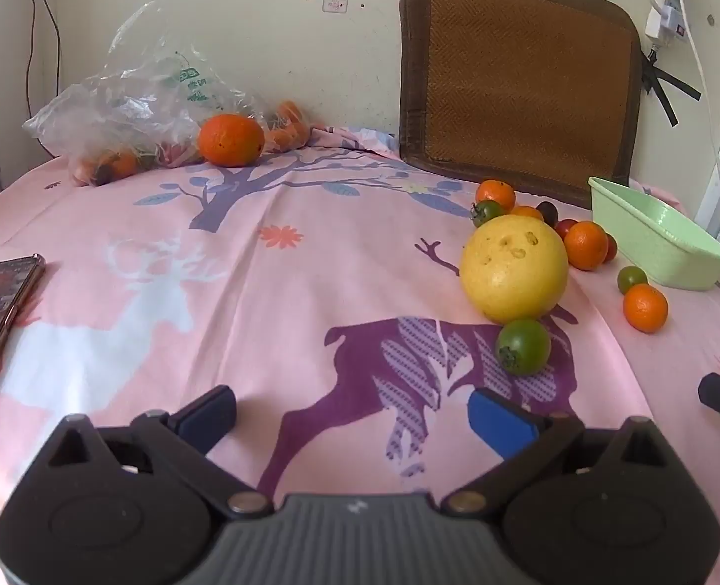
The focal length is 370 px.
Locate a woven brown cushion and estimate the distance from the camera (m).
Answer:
(522, 77), 0.435 m

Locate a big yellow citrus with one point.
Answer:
(514, 267)

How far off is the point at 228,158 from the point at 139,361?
285 millimetres

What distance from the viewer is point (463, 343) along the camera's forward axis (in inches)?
7.53

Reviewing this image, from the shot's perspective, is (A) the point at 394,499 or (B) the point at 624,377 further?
(B) the point at 624,377

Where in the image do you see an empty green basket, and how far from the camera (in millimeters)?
(656, 239), 264 millimeters

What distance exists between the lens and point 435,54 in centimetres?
43.9

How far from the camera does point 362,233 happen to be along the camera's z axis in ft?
0.907

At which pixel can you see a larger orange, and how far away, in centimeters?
(231, 139), 36.2 centimeters

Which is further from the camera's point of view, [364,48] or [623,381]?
[364,48]

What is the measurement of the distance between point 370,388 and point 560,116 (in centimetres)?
52.0

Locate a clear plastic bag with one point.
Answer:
(124, 117)

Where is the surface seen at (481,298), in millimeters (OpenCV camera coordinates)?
(66, 3, 195)

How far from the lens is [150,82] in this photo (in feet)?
1.196

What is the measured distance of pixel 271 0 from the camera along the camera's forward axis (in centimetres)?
40.4

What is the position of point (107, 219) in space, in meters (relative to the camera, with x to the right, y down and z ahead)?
(-0.222, -0.066, 0.267)

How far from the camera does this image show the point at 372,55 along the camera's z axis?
455mm

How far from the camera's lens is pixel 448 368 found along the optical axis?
0.581ft

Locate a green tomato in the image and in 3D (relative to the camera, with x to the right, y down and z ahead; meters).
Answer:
(523,346), at (0.080, 0.026, 0.168)

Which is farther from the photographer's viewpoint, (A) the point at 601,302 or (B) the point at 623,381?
(A) the point at 601,302

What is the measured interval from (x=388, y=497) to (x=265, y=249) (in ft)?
0.687

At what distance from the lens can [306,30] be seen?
0.435 m

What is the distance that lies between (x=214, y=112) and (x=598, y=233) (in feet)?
1.442
